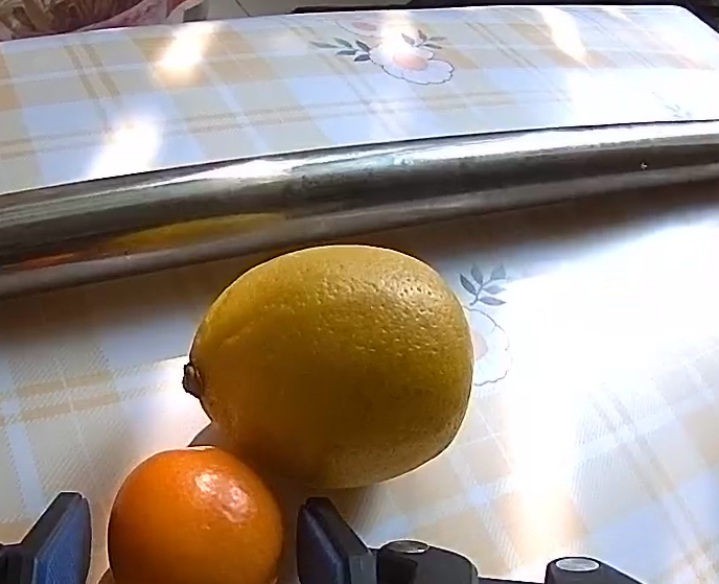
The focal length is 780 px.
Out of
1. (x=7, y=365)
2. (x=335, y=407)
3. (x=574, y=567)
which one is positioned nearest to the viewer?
(x=574, y=567)

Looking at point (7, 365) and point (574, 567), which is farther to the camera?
point (7, 365)

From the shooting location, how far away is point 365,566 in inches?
4.34

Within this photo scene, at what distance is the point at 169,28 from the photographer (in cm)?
32.9

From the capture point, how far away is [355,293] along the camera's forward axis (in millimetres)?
165

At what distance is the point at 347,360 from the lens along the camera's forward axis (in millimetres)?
160

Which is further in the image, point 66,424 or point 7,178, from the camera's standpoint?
point 7,178

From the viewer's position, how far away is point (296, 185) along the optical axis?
22.3 centimetres

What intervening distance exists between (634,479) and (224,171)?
14.9cm

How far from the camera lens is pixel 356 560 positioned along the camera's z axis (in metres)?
0.113

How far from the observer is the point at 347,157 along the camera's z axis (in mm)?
234

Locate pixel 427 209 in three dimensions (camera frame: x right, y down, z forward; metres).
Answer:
(0.022, -0.026, 0.252)

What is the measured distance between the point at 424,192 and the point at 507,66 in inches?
6.39

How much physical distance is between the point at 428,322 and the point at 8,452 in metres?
0.102

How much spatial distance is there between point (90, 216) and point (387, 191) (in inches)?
3.60

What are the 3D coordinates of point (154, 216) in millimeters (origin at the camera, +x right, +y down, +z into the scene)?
(-54, -20, 203)

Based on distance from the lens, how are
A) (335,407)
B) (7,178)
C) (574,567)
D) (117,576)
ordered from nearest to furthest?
(574,567), (117,576), (335,407), (7,178)

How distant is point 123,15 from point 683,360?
0.732m

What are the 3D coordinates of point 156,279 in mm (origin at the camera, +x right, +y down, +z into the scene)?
(-58, -4, 217)

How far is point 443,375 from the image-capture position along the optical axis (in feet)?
0.560

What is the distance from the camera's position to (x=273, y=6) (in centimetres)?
139.7

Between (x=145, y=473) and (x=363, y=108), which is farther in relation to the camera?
(x=363, y=108)

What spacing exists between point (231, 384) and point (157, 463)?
0.076ft
